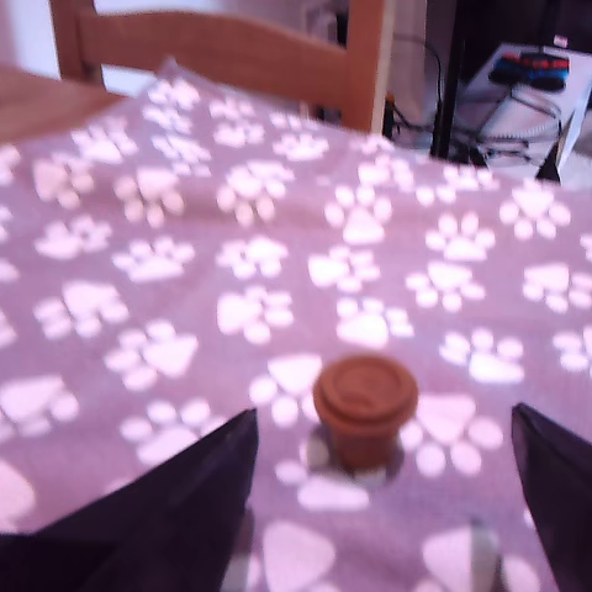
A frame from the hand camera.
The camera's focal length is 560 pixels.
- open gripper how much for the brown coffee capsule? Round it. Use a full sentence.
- To grasp the brown coffee capsule, the gripper must open about 3 cm.
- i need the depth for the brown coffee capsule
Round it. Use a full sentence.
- Looking through the camera, the brown coffee capsule is about 16 cm away.
